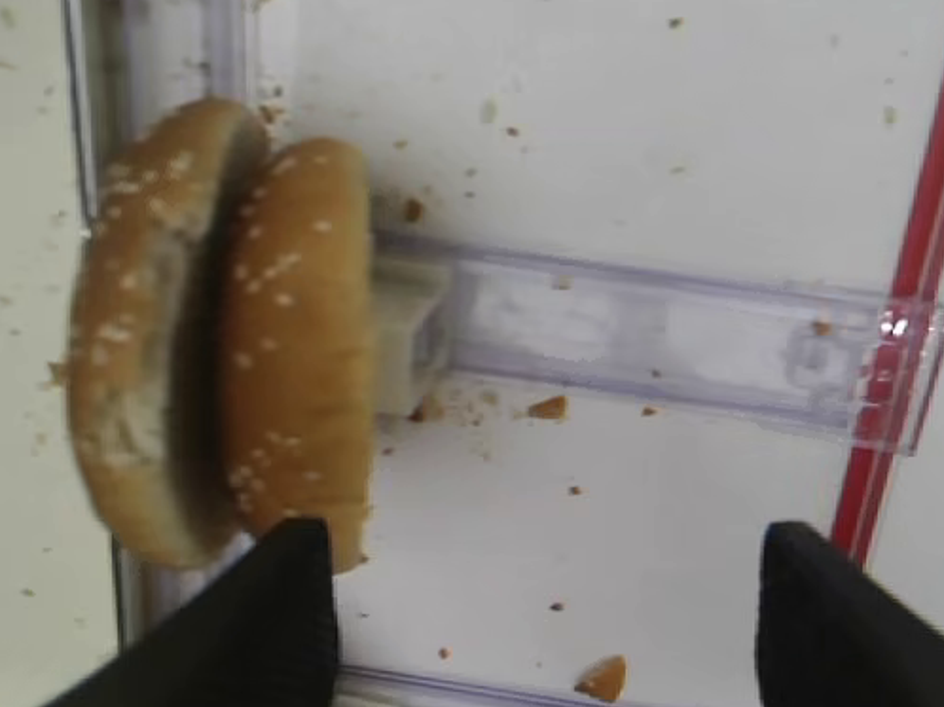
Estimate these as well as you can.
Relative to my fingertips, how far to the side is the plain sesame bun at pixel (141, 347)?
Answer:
Left 6cm
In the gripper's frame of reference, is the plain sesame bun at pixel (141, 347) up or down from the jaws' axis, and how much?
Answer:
Up 2cm
